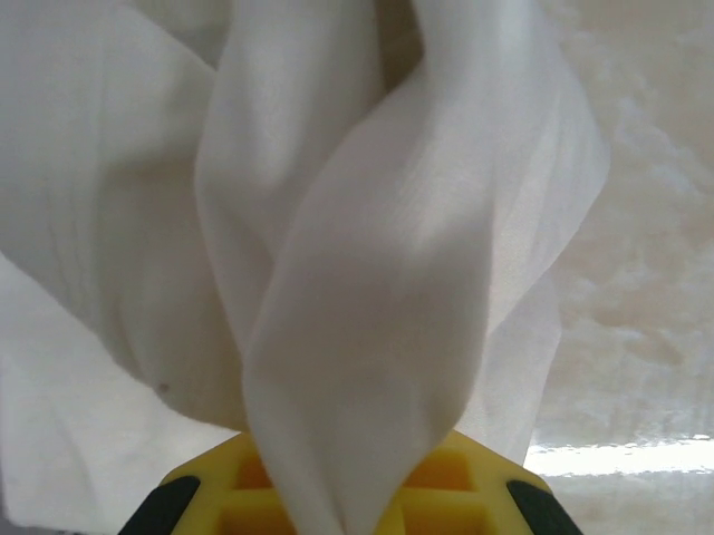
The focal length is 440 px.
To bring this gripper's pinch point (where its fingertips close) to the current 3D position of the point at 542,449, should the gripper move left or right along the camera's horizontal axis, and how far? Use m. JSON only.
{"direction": "right", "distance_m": 0.104}

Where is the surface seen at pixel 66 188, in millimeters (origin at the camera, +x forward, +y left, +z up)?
(206, 134, 39)

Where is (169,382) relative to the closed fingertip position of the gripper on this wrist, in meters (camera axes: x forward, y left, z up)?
(0.116, 0.087, -0.019)

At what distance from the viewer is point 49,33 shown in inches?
8.17

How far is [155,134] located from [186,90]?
0.026 meters

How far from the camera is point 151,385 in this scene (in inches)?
8.42

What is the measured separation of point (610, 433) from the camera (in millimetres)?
233

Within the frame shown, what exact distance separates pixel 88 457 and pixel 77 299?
0.087 m

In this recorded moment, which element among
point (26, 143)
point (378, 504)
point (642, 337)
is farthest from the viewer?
point (642, 337)

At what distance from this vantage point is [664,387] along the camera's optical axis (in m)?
0.228

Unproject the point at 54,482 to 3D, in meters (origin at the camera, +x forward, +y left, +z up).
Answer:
(0.233, 0.158, -0.113)

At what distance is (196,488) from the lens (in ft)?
0.200

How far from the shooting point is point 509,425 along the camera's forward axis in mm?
232

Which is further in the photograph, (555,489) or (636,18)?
(555,489)

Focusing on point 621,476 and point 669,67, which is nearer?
point 669,67

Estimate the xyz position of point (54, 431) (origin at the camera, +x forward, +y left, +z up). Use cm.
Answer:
(22.8, 15.6, -8.5)

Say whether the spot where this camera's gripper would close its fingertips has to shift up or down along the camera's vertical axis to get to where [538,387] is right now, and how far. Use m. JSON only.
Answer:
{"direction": "down", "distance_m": 0.027}

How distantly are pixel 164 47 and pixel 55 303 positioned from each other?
0.451ft

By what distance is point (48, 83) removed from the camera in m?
0.206

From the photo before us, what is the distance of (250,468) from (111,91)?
8.10 inches

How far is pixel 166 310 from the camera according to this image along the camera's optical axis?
0.202 m

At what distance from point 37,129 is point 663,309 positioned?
32.1 centimetres

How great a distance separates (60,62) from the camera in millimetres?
207

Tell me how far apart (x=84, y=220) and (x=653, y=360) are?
0.294m

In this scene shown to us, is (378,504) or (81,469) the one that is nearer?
(378,504)

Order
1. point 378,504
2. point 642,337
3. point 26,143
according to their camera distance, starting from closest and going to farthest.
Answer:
point 378,504, point 26,143, point 642,337

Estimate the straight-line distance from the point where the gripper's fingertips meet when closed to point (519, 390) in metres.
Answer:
0.165
